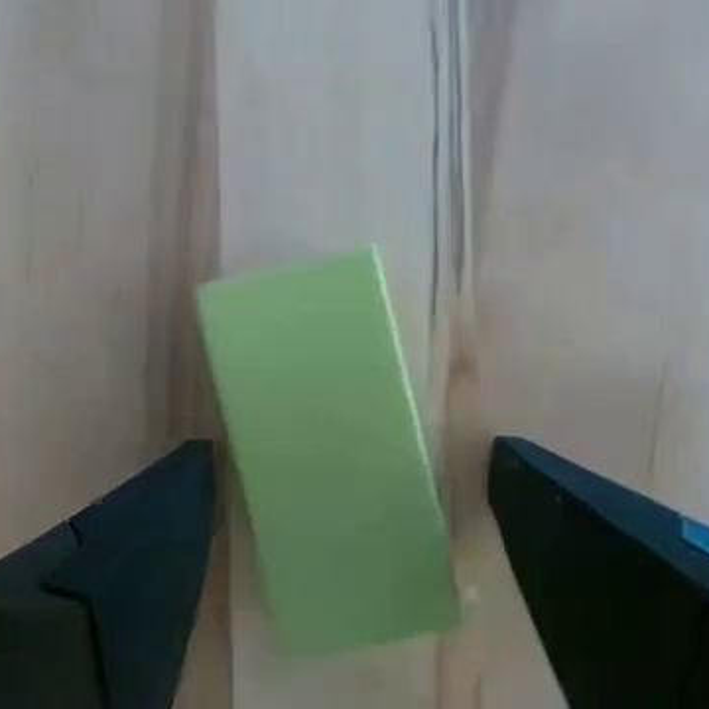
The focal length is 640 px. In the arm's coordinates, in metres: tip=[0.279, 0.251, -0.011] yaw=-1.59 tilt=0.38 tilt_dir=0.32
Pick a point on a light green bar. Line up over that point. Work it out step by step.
Light green bar: at (331, 483)
Going straight down, the gripper lands at: (366, 465)
Offset right in the image ≈ -0.004 m
Offset up in the image ≈ 0.000 m
Image right, in the arm's axes = (cos(yaw), sin(yaw)) = (cos(-1.59), sin(-1.59)) = (-0.019, -1.000)
Image up, in the arm's axes = (-sin(yaw), cos(yaw)) = (1.000, -0.019)
Move = offset right * image right + offset up * image up = -0.004 * (-0.019, -1.000) + 0.000 * (1.000, -0.019) = (0.000, 0.004) m
Goal = tip + move = (0.279, 0.251) + (0.000, 0.004) = (0.279, 0.255) m
Length of the move = sqrt(0.000^2 + 0.004^2) = 0.004 m
Lined up before moving (within 0.02 m)? 0.004 < 0.02, so yes
